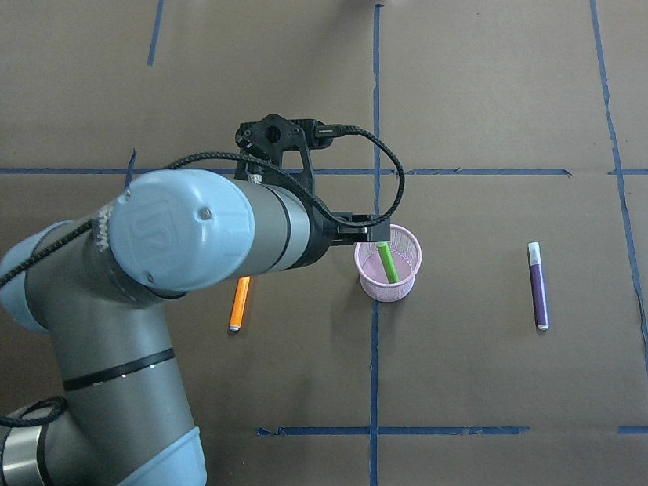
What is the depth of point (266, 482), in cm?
73.3
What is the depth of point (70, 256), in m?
0.370
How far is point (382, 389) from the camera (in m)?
0.775
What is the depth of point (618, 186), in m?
0.892
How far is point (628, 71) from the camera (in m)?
0.973
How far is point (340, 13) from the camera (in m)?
1.015
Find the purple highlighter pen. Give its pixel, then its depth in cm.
(539, 291), 81.7 cm
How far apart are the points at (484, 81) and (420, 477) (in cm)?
65.3
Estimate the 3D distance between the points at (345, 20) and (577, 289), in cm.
62.5
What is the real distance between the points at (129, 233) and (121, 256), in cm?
1.5
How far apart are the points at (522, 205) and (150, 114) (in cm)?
64.2
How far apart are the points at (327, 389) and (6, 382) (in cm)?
45.1
